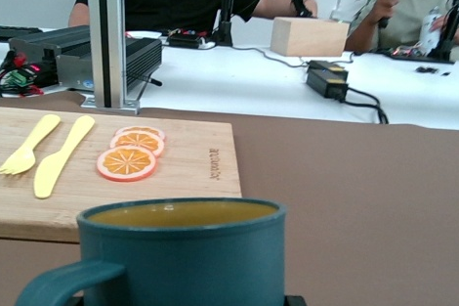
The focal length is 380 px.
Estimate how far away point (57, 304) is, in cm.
9.9
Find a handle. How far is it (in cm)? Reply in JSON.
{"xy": [43, 298], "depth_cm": 9.9}
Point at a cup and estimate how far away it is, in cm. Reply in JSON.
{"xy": [180, 276], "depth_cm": 11.1}
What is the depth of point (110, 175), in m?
0.34
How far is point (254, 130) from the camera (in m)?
0.52
